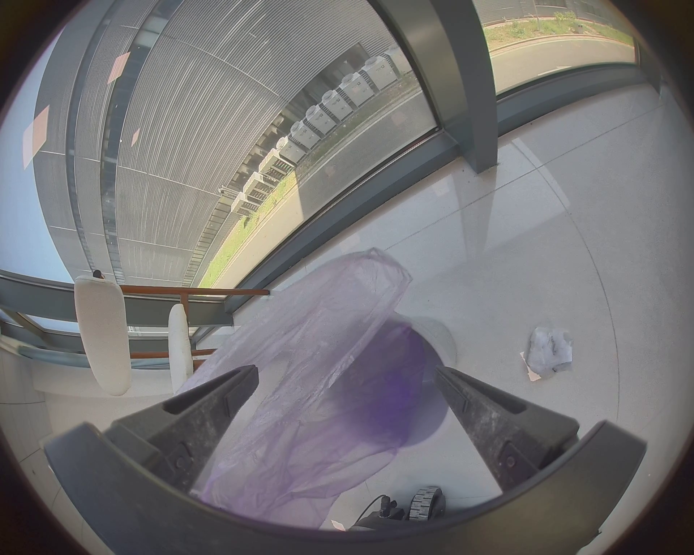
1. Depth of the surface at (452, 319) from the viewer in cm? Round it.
40
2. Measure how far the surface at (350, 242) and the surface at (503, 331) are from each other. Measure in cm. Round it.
49
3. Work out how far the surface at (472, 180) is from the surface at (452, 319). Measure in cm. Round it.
36
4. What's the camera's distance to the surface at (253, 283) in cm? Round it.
87
